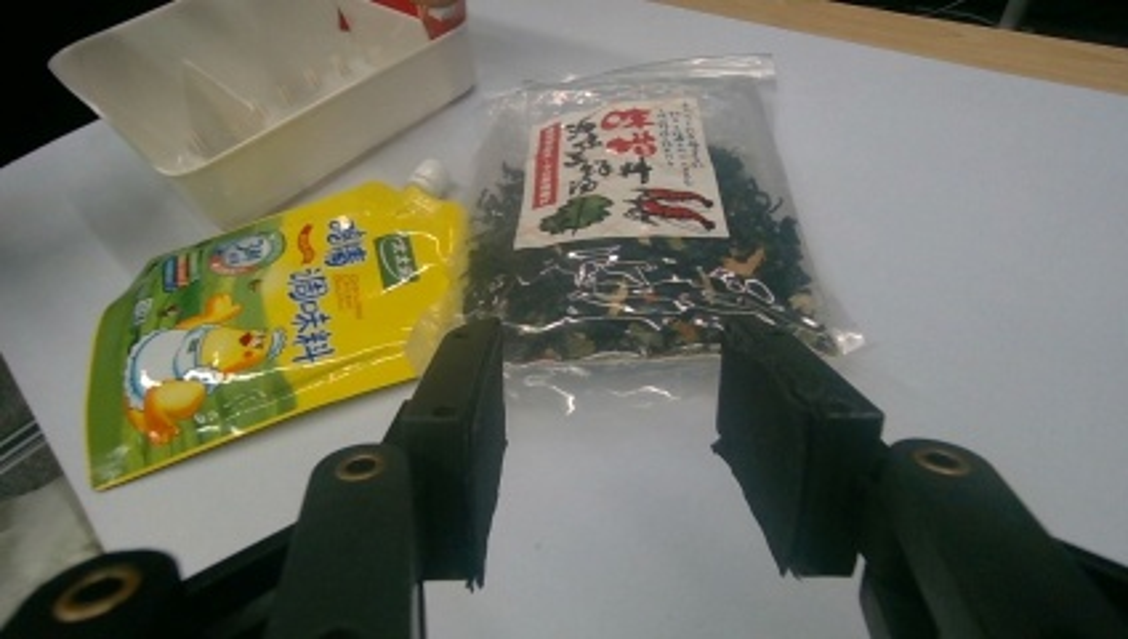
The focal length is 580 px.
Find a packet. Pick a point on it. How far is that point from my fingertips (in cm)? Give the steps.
Where the fingertips would meet: pixel (608, 353), depth: about 11.2 cm
Packet: pixel (288, 315), depth: about 28.6 cm
Forward = object depth - fingertip depth = 28.6 - 11.2 = 17.4 cm
Right of the fingertips: about -14.5 cm
Down from the fingertips: about -0.8 cm
Total distance = sqrt(forward^2 + right^2 + down^2) = sqrt(17.4^2 + (-14.5)^2 + (-0.8)^2) = 22.7 cm
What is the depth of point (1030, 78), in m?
0.342
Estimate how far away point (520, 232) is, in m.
0.282
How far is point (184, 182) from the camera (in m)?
0.323
